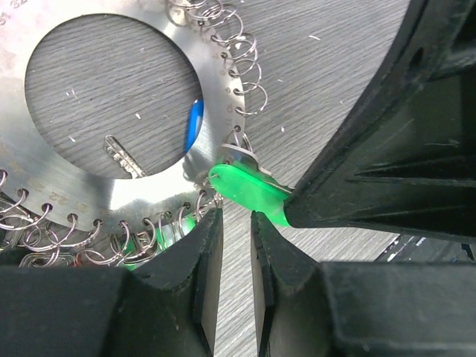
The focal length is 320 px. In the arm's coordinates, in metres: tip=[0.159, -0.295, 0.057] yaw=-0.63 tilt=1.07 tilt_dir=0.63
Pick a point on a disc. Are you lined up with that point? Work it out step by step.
Disc: pixel (22, 159)
Where the gripper would land if it went straight down: (199, 218)
Offset right in the picture: about -0.087 m
Offset up in the picture: about 0.027 m
Picture right, in the arm's axes = (cos(yaw), sin(yaw)) = (cos(-0.63), sin(-0.63)) = (0.808, -0.589)
Picture up, in the arm's axes = (-sin(yaw), cos(yaw)) = (0.589, 0.808)
Move = offset right * picture right + offset up * picture up = -0.087 * (0.808, -0.589) + 0.027 * (0.589, 0.808) = (-0.054, 0.073) m
Goal = tip + move = (0.159, -0.295) + (-0.054, 0.073) = (0.105, -0.222) m
Distance to move = sqrt((-0.054)^2 + 0.073^2) = 0.091 m
Lined up (within 0.02 m)? 0.091 >= 0.02, so no
